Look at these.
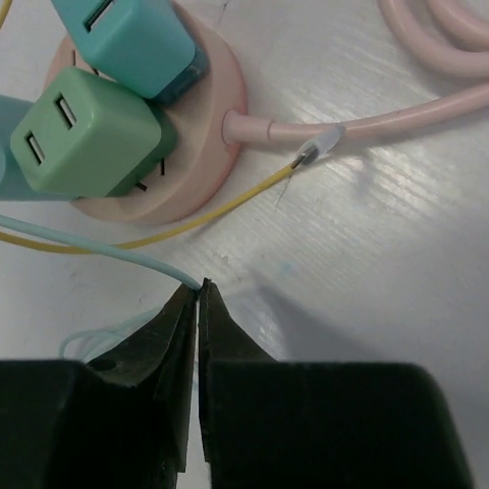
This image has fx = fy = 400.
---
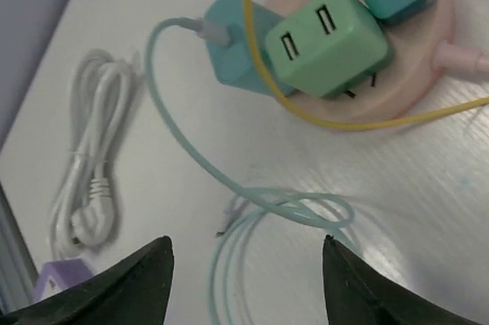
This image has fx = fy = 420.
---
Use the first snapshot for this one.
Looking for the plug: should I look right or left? left
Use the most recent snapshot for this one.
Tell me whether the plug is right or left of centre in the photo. right
